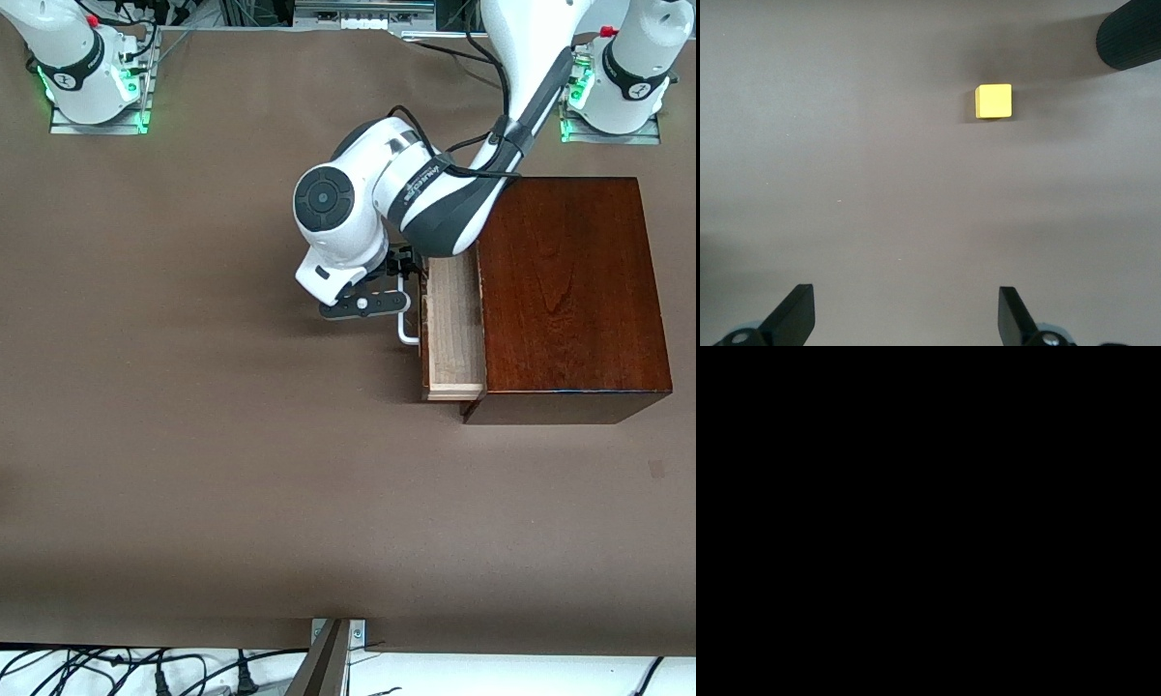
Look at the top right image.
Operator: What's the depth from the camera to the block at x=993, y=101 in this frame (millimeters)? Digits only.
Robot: 486
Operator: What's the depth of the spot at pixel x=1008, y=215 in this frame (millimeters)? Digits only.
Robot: 563
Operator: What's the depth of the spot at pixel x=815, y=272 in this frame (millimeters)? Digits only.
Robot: 578
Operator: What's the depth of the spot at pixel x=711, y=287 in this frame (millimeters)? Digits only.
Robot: 582
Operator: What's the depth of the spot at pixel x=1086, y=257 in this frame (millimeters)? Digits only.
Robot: 573
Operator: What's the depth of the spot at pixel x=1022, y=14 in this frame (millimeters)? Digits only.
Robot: 519
